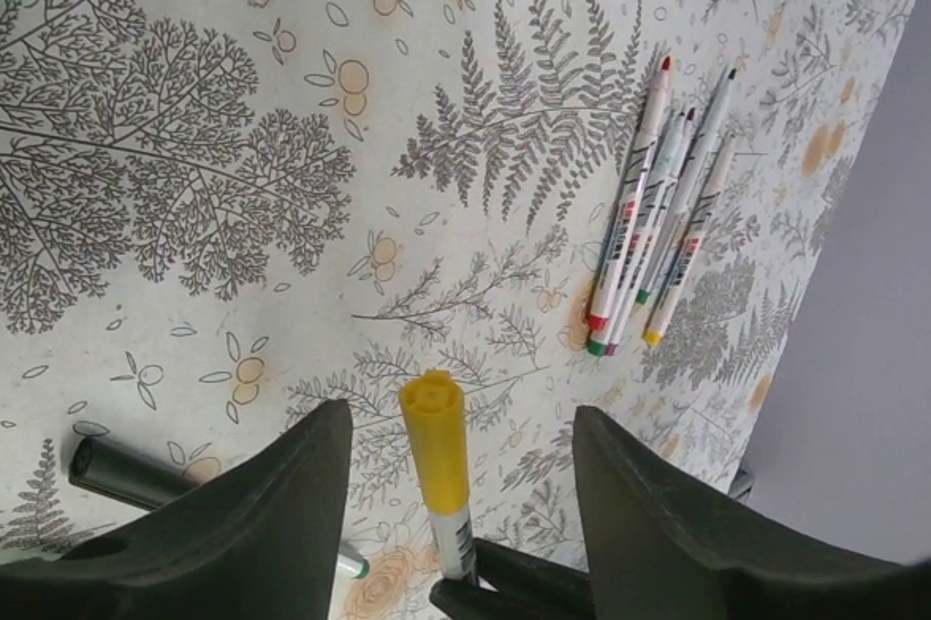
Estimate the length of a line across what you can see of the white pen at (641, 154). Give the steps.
Actual size ~ 13.5 cm
Edge pixels: (593, 329), (669, 57)
Apparent size = sqrt((669 - 593)**2 + (329 - 57)**2) = 282 px
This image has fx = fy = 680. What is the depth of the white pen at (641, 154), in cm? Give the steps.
Distance from the camera = focal length * actual size / apparent size = 680 * 13.5 / 282 = 32.6 cm
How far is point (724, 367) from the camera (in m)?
0.549
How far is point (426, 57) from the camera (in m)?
0.220
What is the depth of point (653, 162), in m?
0.344
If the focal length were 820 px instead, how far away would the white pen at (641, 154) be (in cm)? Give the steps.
Distance from the camera = focal length * actual size / apparent size = 820 * 13.5 / 282 = 39.3 cm
